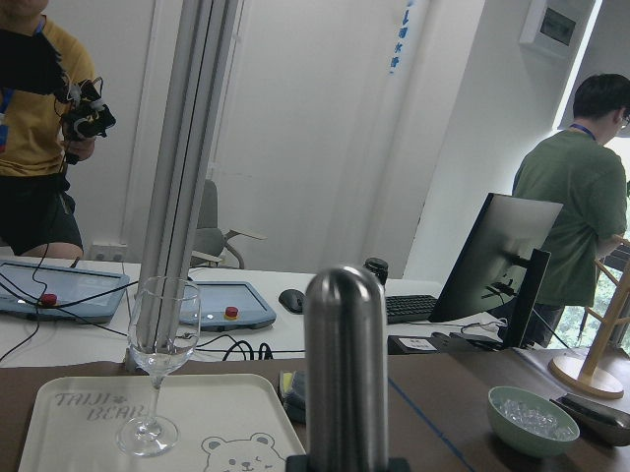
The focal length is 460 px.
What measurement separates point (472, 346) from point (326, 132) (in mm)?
1881

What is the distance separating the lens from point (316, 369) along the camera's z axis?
0.372 feet

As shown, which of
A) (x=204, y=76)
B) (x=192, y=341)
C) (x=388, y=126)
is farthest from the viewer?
(x=388, y=126)

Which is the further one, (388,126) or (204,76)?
(388,126)

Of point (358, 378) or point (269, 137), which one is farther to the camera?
point (269, 137)

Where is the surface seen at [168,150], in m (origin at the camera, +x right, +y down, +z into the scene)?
(-0.189, -0.114, 0.591)

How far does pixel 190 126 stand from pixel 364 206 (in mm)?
2219

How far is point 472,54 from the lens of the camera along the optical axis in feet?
7.177

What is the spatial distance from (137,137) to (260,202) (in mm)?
773

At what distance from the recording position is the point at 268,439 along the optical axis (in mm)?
593

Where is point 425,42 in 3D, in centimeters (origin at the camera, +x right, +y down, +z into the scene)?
(57.6, -102.7, 239.4)

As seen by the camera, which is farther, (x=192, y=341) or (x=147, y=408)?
(x=147, y=408)

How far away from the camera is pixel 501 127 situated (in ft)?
7.904

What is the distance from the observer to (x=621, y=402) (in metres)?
0.937

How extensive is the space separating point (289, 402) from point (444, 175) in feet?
6.404

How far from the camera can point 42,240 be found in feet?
4.585

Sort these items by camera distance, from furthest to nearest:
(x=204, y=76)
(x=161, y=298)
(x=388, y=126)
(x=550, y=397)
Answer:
(x=388, y=126) > (x=550, y=397) > (x=204, y=76) > (x=161, y=298)

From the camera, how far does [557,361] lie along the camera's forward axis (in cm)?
104.7

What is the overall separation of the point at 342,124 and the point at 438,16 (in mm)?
780

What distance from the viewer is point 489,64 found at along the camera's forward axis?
7.361 feet

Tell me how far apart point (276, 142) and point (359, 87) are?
23.68 inches

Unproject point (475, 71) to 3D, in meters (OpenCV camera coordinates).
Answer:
(0.781, -0.817, 2.228)

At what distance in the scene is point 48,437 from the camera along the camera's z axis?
512 millimetres
